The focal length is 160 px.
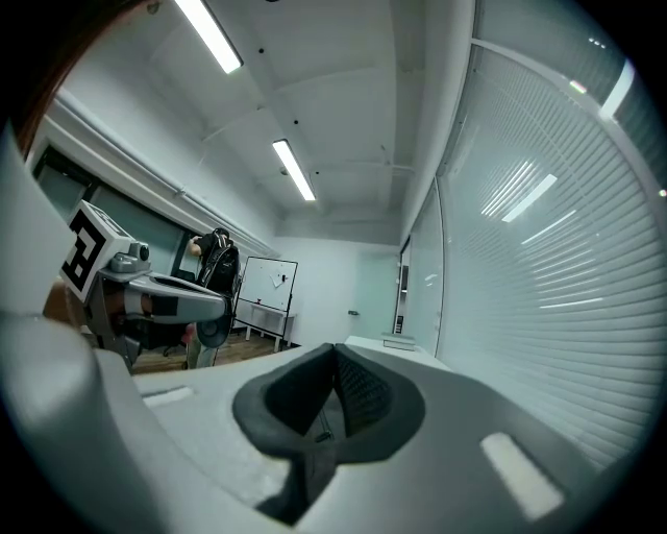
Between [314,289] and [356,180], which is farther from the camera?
[314,289]

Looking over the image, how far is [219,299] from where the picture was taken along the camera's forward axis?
143 millimetres

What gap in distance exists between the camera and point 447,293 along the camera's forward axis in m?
0.898

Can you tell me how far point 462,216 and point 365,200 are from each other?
2.999m

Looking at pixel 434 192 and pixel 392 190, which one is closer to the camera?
pixel 434 192

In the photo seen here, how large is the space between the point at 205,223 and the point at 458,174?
10.997 feet

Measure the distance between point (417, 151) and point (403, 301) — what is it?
260.4cm

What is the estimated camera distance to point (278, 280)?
292.1 centimetres

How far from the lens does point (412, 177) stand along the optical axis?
7.471 feet

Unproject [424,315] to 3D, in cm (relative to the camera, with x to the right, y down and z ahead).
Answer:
(78.8, 43.2, 123.3)

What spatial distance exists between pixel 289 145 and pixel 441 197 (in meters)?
1.906

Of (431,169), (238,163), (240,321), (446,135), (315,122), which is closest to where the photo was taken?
(446,135)

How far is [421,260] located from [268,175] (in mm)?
3377

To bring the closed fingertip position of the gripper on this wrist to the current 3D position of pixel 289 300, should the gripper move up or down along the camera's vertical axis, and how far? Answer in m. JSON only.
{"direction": "down", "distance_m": 0.581}

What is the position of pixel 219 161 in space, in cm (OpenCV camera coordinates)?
(-210.7, -192.6, 219.7)

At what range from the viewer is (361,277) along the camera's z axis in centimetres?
328.1

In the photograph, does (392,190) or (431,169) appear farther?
(392,190)

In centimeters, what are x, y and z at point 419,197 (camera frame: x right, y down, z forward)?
(111.3, -89.2, 182.0)

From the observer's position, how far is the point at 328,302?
330.3 centimetres

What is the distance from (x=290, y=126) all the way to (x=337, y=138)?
0.761m

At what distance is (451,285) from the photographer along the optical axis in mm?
856

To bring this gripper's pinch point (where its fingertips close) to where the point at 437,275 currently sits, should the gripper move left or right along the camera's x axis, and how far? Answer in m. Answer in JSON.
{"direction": "right", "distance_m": 0.810}

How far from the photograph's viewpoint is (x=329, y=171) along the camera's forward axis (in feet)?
9.334

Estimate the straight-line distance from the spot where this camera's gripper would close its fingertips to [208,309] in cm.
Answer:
12.0

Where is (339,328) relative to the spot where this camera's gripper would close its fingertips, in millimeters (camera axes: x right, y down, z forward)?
(110, 1224, 3010)

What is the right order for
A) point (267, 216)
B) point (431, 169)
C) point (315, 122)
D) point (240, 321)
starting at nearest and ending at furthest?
1. point (431, 169)
2. point (315, 122)
3. point (240, 321)
4. point (267, 216)

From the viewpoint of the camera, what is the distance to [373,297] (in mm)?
3107
